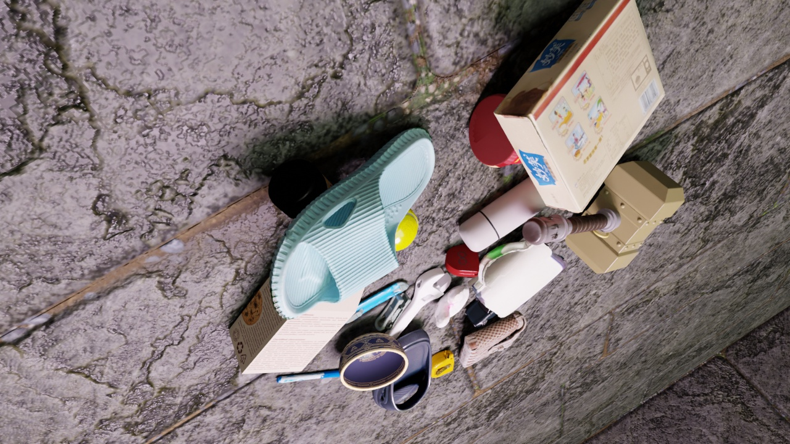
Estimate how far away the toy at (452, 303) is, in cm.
96.2
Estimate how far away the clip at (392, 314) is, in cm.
92.0
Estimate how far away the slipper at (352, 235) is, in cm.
61.6
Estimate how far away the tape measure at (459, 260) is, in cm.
88.5
